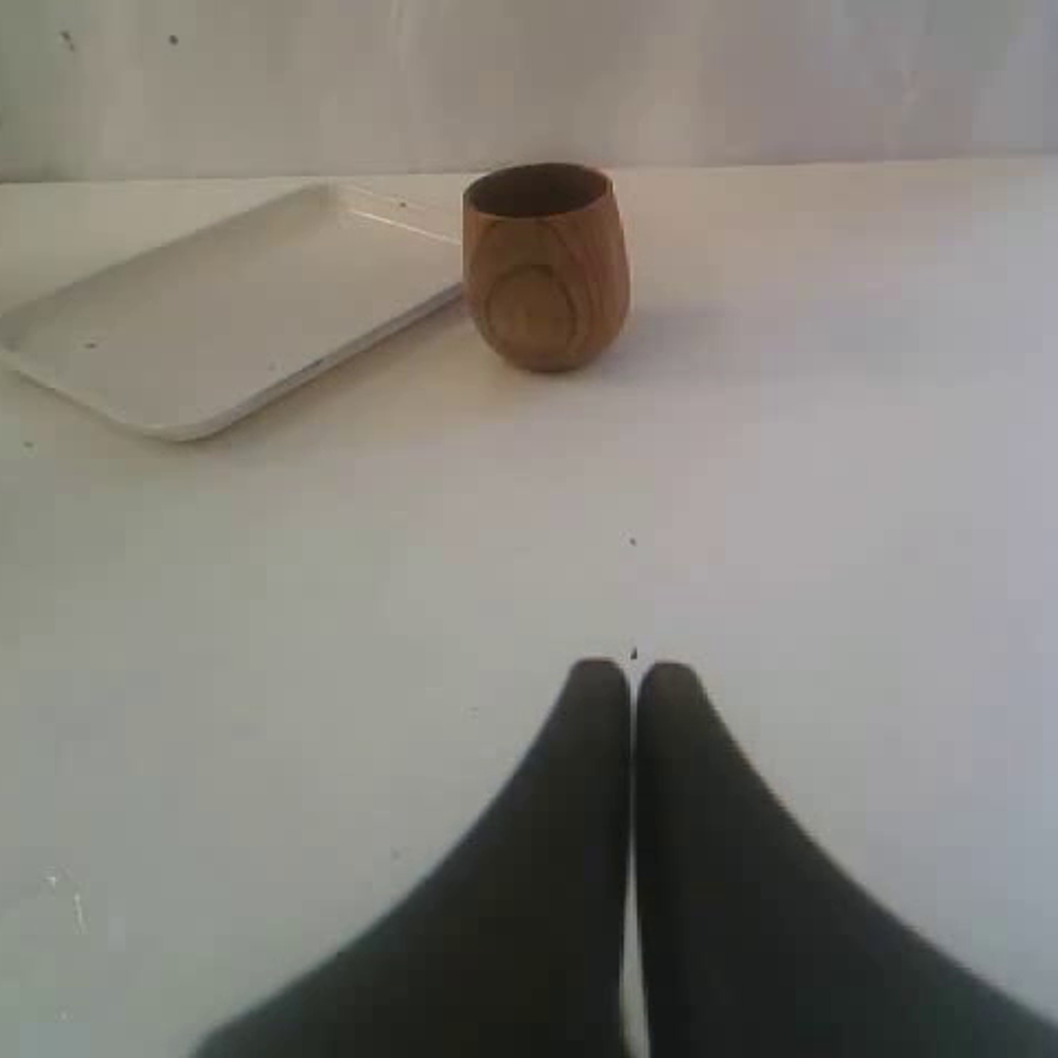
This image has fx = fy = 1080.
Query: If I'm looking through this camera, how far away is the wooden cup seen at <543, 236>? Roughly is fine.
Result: 43 centimetres
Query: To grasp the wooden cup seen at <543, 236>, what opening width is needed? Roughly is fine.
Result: 7 centimetres
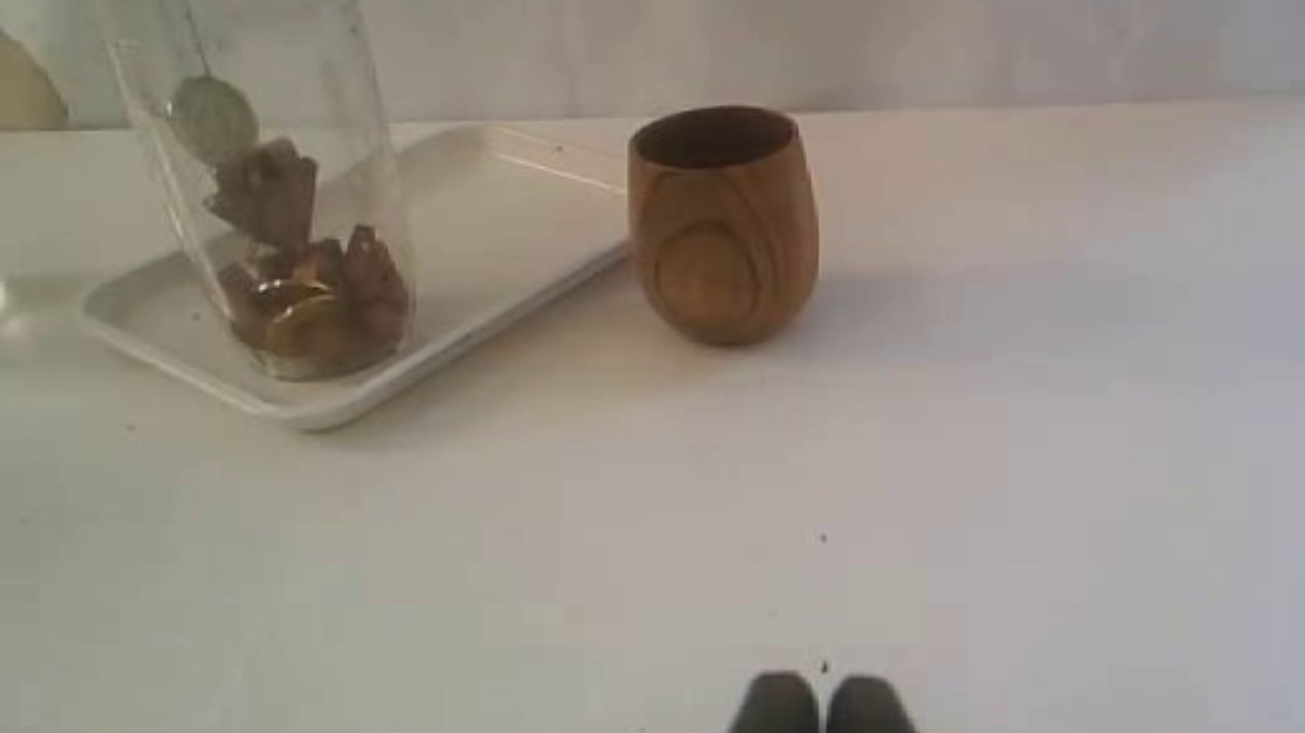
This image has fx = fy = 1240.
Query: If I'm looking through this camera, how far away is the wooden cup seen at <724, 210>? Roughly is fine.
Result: 44 centimetres
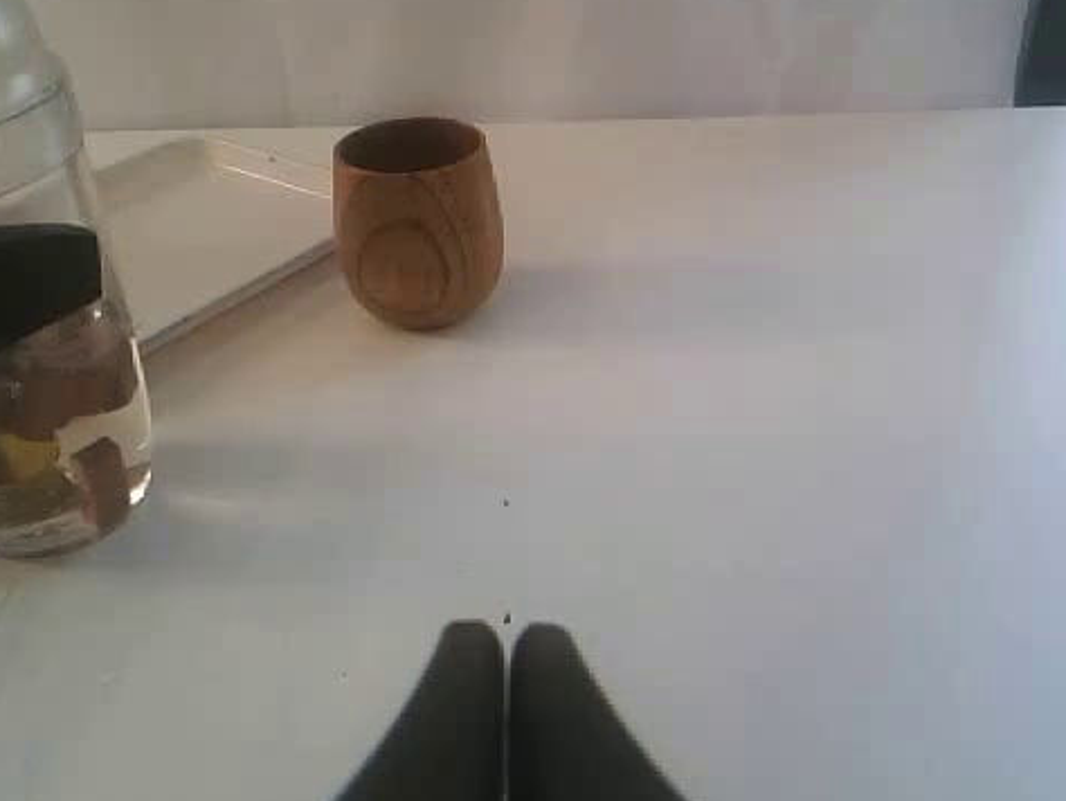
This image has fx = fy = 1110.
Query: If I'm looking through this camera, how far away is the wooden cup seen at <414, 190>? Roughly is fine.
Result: 43 centimetres
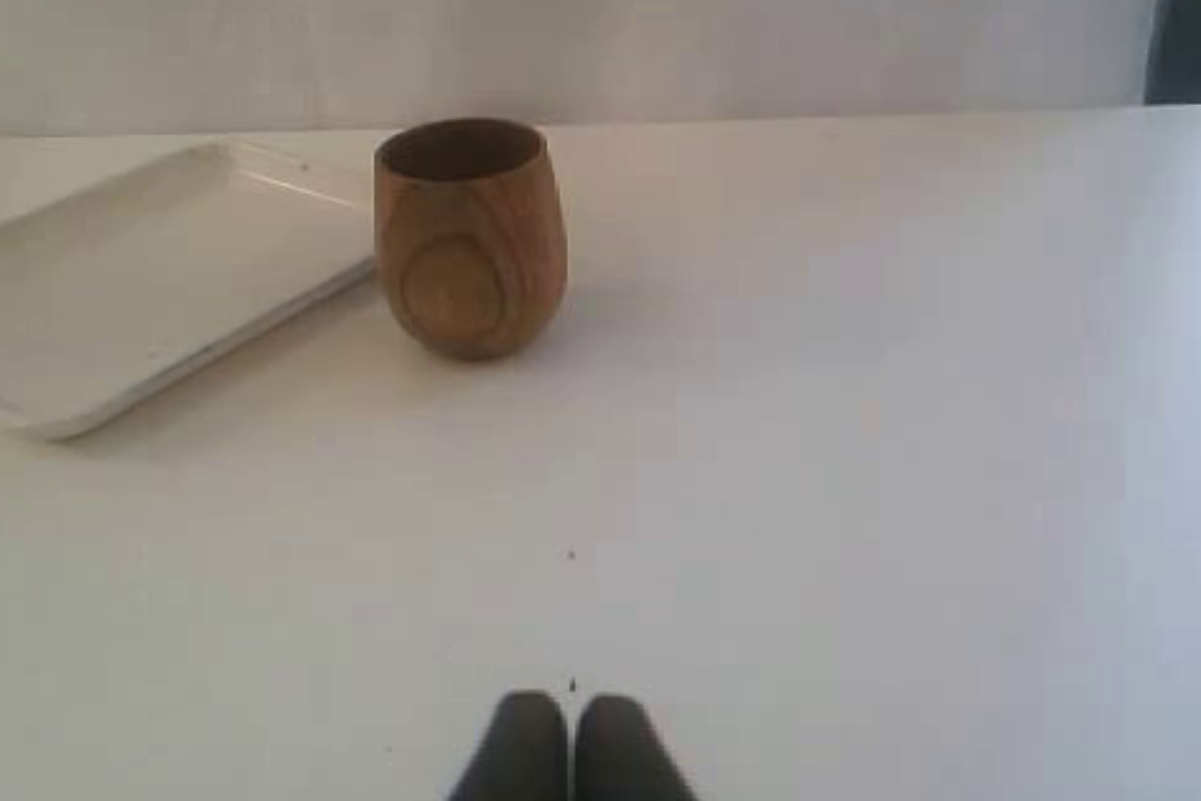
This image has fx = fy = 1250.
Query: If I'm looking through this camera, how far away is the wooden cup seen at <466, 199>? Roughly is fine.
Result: 43 centimetres
